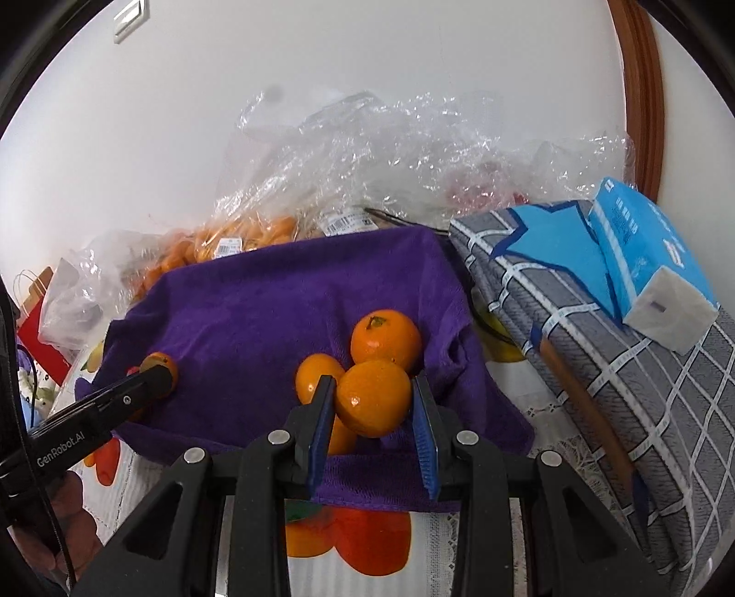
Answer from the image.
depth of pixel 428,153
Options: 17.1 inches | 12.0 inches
12.0 inches
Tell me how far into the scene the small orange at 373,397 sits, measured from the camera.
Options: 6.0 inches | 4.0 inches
4.0 inches
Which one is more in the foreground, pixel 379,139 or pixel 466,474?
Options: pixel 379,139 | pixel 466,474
pixel 466,474
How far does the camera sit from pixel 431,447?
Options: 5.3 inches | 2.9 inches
2.9 inches
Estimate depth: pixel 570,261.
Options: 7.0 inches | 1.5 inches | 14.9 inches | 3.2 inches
7.0 inches
